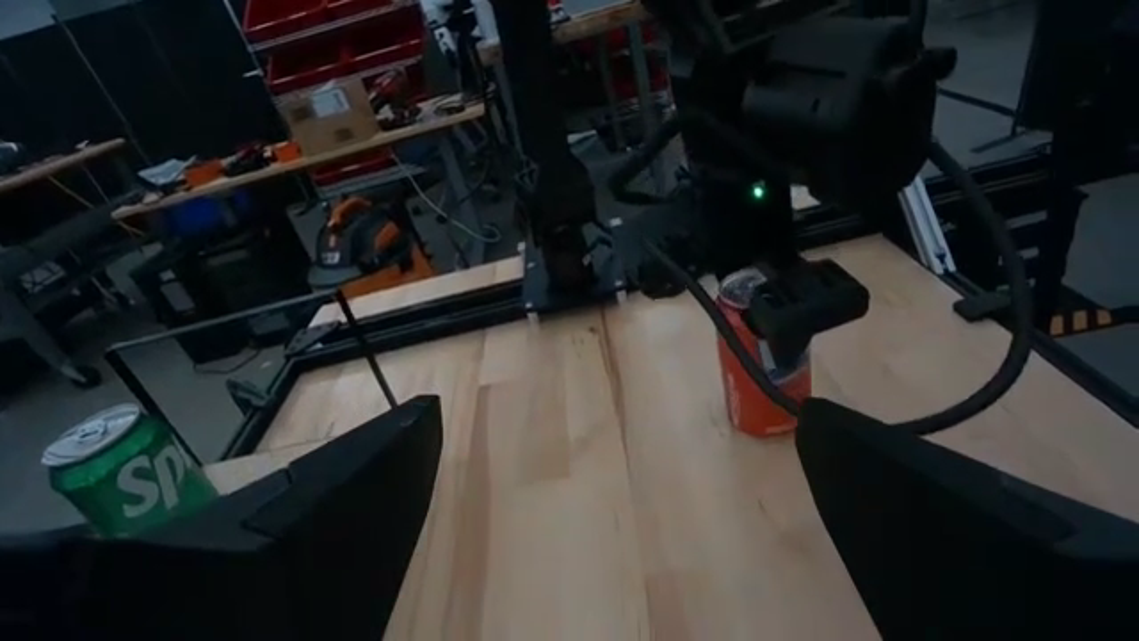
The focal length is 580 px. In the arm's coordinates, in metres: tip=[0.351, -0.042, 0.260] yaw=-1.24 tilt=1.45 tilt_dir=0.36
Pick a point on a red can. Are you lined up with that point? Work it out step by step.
Red can: pixel (760, 419)
Where the gripper would land if it went straight down: below the image
Error right in the image ~ 0.081 m
Error up in the image ~ 0.272 m
Image right, in the arm's axes = (cos(yaw), sin(yaw)) = (cos(-1.24), sin(-1.24)) = (0.325, -0.946)
Image up, in the arm's axes = (-sin(yaw), cos(yaw)) = (0.946, 0.325)
Move = error right * image right + error up * image up = 0.081 * (0.325, -0.946) + 0.272 * (0.946, 0.325) = (0.284, 0.012) m
New position = tip + move = (0.351, -0.042) + (0.284, 0.012) = (0.635, -0.030) m
Distance to move = sqrt(0.284**2 + 0.012**2) = 0.284 m
Lined up (within 0.02 m)? 0.284 >= 0.02, so no
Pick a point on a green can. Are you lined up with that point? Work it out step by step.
Green can: pixel (125, 472)
Where the gripper would land if it went straight down: below the image
Error right in the image ~ -0.326 m
Error up in the image ~ 0.185 m
Image right, in the arm's axes = (cos(yaw), sin(yaw)) = (cos(-1.24), sin(-1.24)) = (0.325, -0.946)
Image up, in the arm's axes = (-sin(yaw), cos(yaw)) = (0.946, 0.325)
Move = error right * image right + error up * image up = -0.326 * (0.325, -0.946) + 0.185 * (0.946, 0.325) = (0.069, 0.369) m
New position = tip + move = (0.351, -0.042) + (0.069, 0.369) = (0.420, 0.327) m
Distance to move = sqrt(0.069**2 + 0.369**2) = 0.375 m
Lined up (within 0.02 m)? 0.375 >= 0.02, so no
